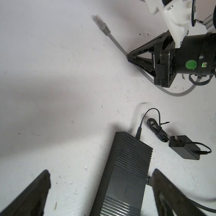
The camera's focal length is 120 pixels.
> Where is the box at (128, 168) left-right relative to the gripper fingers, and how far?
Seen from the wrist camera, the box at (128, 168) is offset from the fingertips by 46 mm right.
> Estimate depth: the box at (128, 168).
The distance between the lens and the box at (128, 168) is 187 mm.
